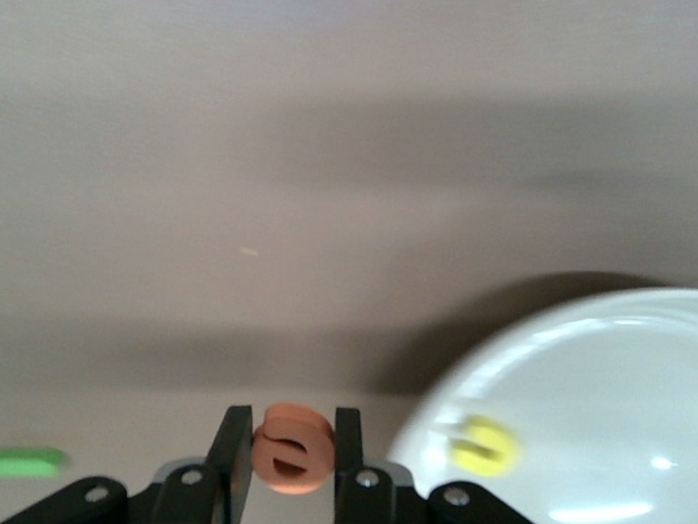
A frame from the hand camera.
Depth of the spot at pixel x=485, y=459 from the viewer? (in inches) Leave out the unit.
8.9
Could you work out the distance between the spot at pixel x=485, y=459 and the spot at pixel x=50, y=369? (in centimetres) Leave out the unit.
18.8
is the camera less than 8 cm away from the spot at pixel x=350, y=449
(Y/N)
N
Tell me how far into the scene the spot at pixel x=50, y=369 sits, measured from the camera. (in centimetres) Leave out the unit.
21.7
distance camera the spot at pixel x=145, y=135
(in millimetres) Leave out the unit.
184
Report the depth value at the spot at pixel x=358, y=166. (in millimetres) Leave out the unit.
191
